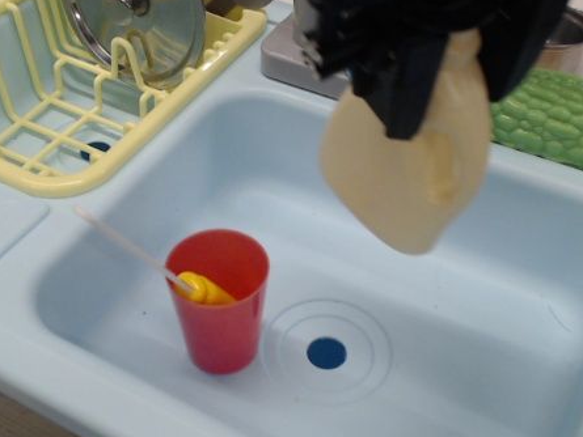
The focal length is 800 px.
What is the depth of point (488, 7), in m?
0.230
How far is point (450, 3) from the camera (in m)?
0.219
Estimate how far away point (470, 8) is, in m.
0.226
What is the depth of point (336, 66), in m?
0.215
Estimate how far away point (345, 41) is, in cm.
21.2
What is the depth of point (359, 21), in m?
0.215
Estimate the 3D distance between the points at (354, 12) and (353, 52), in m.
0.012
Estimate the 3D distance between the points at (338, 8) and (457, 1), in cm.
4.4
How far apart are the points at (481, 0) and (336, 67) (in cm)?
4.8
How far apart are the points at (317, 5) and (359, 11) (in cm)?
2.6
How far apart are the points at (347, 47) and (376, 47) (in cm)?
1.1
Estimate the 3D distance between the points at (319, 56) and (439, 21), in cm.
3.9
